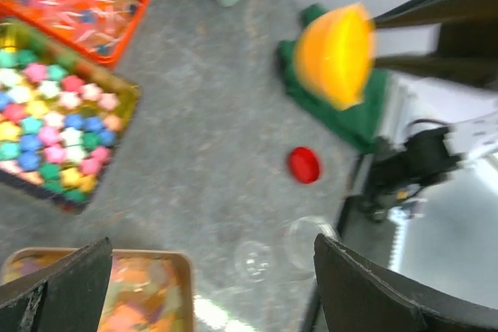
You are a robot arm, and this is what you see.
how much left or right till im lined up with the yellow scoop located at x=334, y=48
right 8.2 centimetres
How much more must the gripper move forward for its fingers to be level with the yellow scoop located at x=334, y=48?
around 14.6 centimetres
